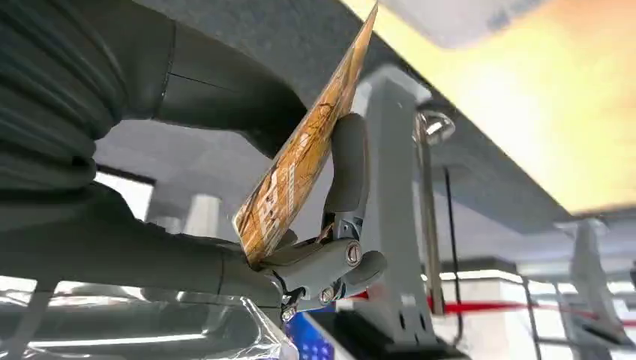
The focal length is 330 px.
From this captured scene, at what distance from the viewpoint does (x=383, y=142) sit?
1.237 m

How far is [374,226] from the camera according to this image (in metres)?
1.108

